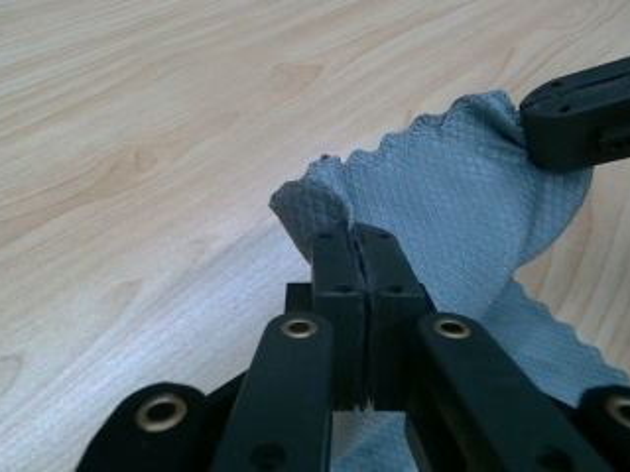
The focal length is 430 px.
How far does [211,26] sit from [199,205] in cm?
14.4

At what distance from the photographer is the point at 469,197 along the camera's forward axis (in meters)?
0.124

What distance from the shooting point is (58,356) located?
164 mm

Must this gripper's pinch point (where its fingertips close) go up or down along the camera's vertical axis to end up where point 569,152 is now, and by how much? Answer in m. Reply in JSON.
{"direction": "up", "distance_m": 0.033}

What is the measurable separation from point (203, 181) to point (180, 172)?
14 mm

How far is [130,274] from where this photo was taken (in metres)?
0.184

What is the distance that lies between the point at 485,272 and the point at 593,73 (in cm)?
6.9

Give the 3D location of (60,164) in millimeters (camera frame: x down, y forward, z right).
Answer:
(-36, 209, -127)

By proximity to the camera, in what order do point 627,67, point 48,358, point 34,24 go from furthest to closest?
1. point 34,24
2. point 48,358
3. point 627,67

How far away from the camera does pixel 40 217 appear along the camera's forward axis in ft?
0.635

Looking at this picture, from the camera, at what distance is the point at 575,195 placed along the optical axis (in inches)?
5.28

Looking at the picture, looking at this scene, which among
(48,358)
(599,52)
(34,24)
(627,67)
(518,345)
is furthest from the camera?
(599,52)

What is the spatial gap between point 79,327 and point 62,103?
0.434 ft

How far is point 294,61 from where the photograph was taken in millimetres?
271

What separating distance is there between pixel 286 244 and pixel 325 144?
6.8 cm

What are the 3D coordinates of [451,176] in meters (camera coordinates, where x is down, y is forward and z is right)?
(-0.018, 0.125, 0.040)

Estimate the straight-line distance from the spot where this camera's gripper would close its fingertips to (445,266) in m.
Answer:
0.027

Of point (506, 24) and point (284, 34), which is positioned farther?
point (506, 24)

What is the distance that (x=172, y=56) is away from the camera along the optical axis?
26.0 cm

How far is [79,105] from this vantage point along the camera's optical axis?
23.1 centimetres

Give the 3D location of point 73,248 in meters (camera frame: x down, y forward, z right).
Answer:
(0.006, 0.187, -0.107)

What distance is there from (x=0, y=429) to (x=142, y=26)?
238 millimetres

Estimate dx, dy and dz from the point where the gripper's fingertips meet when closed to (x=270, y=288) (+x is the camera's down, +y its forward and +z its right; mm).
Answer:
(15, 75, -27)

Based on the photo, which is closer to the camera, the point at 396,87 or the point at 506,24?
the point at 396,87

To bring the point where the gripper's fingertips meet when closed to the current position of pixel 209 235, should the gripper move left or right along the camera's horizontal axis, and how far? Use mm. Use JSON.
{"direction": "left", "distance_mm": 57}

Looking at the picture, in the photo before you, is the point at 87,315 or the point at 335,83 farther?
the point at 335,83

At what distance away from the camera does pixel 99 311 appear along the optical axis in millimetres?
174
